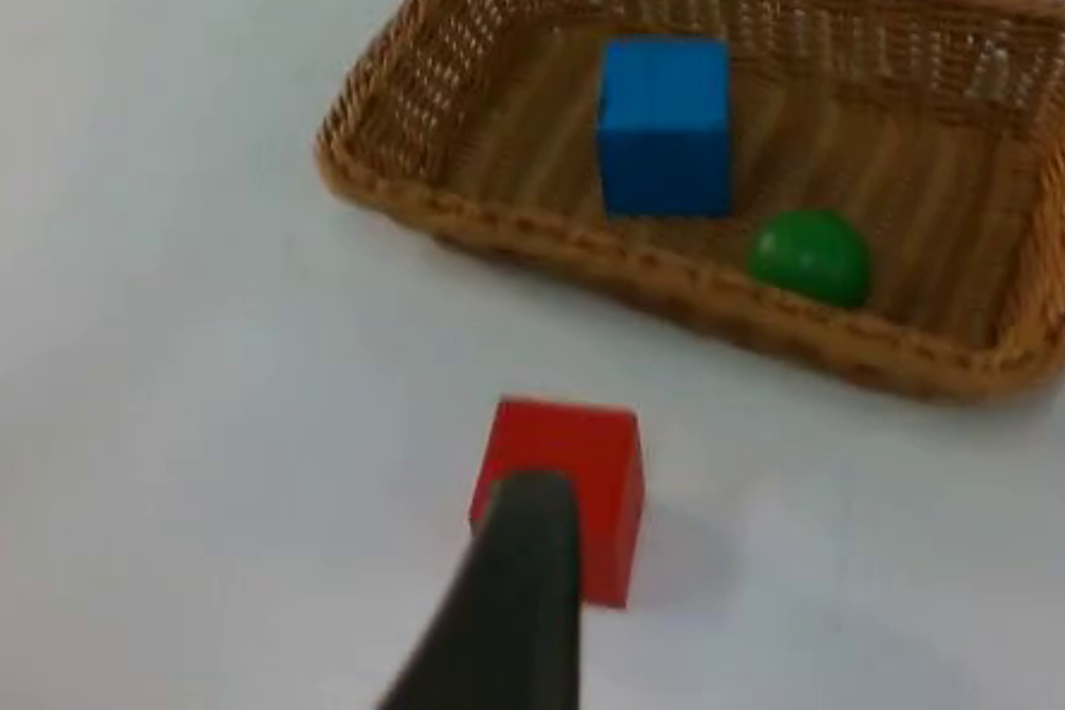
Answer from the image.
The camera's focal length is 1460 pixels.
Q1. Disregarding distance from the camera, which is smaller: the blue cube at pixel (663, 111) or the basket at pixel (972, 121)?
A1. The blue cube.

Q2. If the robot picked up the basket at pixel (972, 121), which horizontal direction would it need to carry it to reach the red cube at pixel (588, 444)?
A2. Left.

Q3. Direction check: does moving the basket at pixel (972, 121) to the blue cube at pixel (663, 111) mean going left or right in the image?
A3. Left.

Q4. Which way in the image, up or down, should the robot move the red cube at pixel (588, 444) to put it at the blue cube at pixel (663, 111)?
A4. Up.

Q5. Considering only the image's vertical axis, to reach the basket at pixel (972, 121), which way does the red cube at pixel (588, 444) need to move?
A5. Up.

